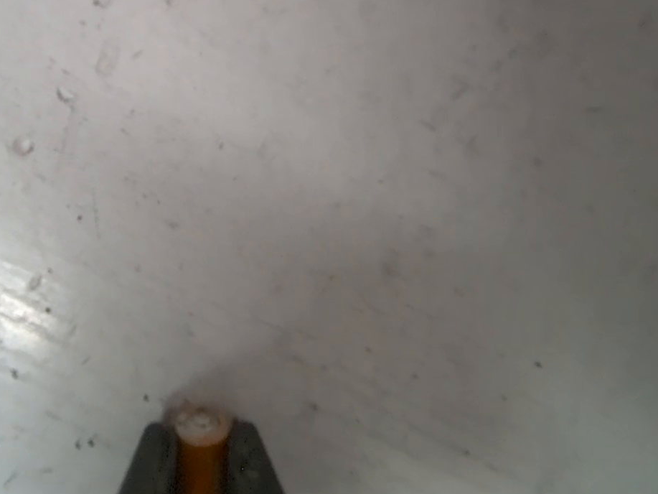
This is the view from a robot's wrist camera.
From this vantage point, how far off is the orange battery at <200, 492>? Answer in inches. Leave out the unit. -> 4
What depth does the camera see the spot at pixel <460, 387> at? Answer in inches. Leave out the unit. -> 5
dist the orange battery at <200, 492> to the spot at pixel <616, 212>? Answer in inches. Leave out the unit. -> 4
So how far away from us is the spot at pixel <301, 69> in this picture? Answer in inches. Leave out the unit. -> 3
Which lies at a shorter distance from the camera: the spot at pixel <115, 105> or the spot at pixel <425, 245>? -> spot at pixel <115, 105>
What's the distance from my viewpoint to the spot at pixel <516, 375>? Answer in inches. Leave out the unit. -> 5
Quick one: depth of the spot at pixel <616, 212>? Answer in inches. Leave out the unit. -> 4
